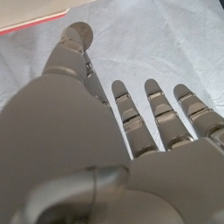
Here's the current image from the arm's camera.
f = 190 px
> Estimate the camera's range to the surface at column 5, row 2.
13.8 centimeters.
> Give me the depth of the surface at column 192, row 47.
49.7 centimeters.
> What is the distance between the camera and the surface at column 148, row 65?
48.9 centimeters.
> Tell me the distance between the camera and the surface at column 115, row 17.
46.1 centimeters.
